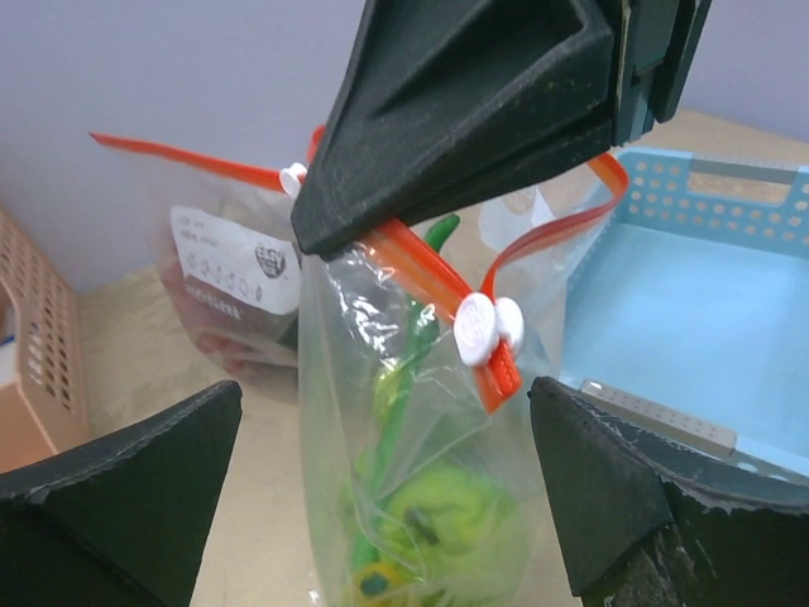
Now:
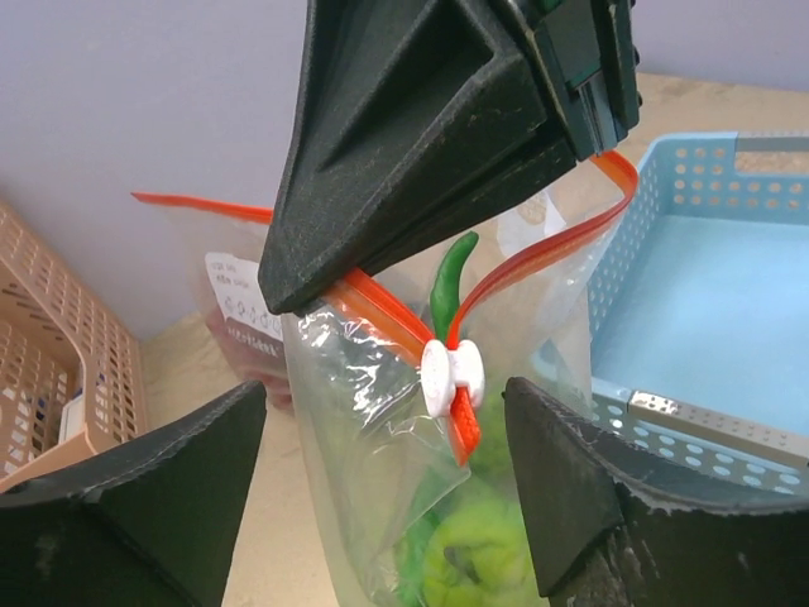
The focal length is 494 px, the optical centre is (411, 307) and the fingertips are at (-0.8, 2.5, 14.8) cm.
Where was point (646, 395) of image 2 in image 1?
[596, 384]
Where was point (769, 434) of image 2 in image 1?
[701, 426]
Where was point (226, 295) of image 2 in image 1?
[190, 252]
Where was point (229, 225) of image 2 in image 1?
[202, 179]
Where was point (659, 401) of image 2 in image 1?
[607, 391]
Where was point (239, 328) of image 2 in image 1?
[200, 287]
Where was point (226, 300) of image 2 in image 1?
[189, 257]
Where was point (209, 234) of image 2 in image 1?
[177, 187]
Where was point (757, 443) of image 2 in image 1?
[690, 433]
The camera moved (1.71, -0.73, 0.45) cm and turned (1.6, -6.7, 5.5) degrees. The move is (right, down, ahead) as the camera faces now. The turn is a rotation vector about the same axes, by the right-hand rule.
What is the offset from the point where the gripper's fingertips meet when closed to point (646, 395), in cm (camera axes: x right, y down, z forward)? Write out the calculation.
In image 1: (596, 384)
Lens distortion: small
Without the rotation = (596, 384) rotated by (-1.6, 6.7, -5.5) degrees = (674, 381)
Shift in x = 674 − 646 = 28 px
Pixels from centre = 674 − 411 = 263 px
Depth = (focal length × move right − pixels from centre × move ahead) / shift = (494 × 1.71 − 263 × 0.45) / 28 = (844.74 − 118.35) / 28 = 726.39 / 28 = 25.9 cm
Right of the camera = (x − centre x) × depth / focal length = (646 − 411) × 25.9 / 494 = 12.3 cm
Down from the camera = (y − centre y) × depth / focal length = (395 − 307) × 25.9 / 494 = 4.6 cm
Offset = (right, down, depth) − fingertips = (12.3, 4.6, 25.9) − (-0.8, 2.5, 14.8) = (13.1, 2.1, 11.1) cm
Would the fingertips close on that exact spot? no
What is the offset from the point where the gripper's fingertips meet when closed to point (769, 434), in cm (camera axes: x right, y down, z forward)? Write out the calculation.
In image 1: (701, 426)
Lens distortion: small
Without the rotation = (701, 426) rotated by (-1.6, 6.7, -5.5) degrees = (799, 417)
Shift in x = 799 − 769 = 30 px
Pixels from centre = 799 − 411 = 388 px
Depth = (focal length × move right − pixels from centre × move ahead) / shift = (494 × 1.71 − 388 × 0.45) / 30 = (844.74 − 174.6) / 30 = 670.14 / 30 = 22.3 cm
Right of the camera ≈ 16.4 cm
Down from the camera ≈ 5.8 cm
Offset = (right, down, depth) − fingertips = (16.4, 5.8, 22.3) − (-0.8, 2.5, 14.8) = (17.2, 3.3, 7.5) cm
Would the fingertips close on that exact spot? no
